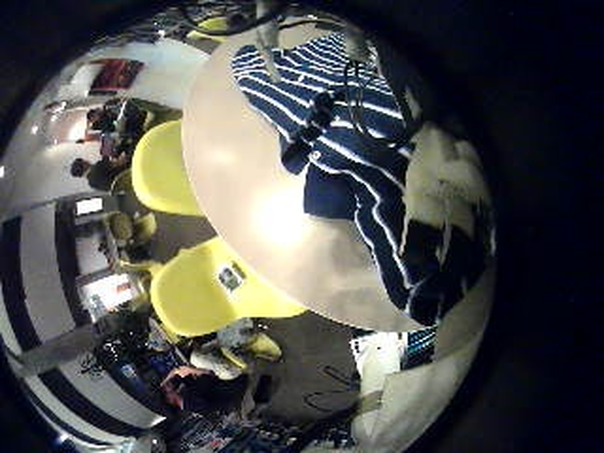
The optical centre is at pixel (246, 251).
farther from camera: point (176,229) or point (229,238)?
A. point (176,229)
B. point (229,238)
=> A. point (176,229)
farther from camera: point (293,240) or point (140,197)?
A. point (293,240)
B. point (140,197)
=> B. point (140,197)
farther from camera: point (161,310) or point (268,255)?
A. point (268,255)
B. point (161,310)
=> B. point (161,310)
How far off is point (140,197) from point (268,255)?
A. 32.1 cm
B. 47.6 cm
C. 70.7 cm
=> B. 47.6 cm
Is point (242,236) at less than 50 cm from the camera?
A. No
B. Yes
=> B. Yes
